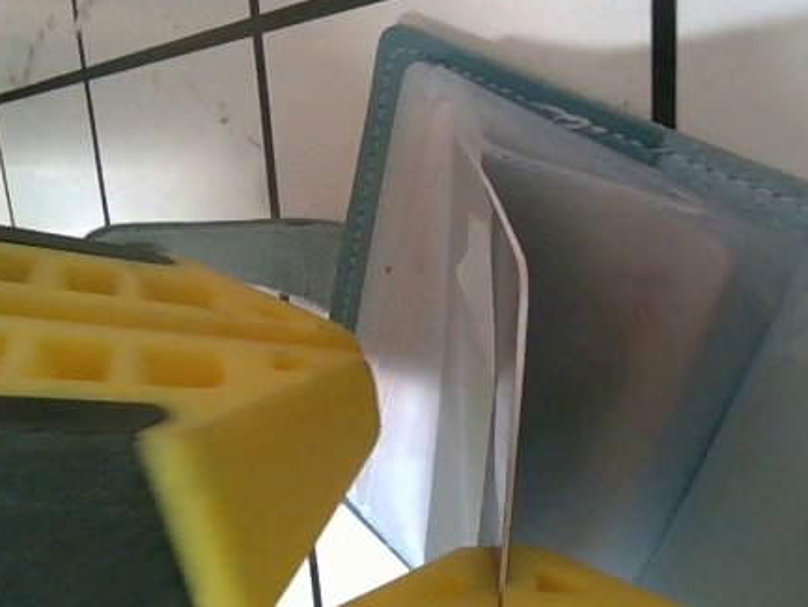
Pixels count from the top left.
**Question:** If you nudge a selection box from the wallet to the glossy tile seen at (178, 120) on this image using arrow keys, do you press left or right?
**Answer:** Left

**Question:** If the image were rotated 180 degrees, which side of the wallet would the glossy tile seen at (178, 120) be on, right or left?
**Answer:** Right

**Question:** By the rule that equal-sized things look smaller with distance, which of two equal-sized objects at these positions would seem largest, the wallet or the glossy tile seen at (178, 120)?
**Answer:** The wallet

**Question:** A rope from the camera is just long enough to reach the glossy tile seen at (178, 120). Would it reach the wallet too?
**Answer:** Yes

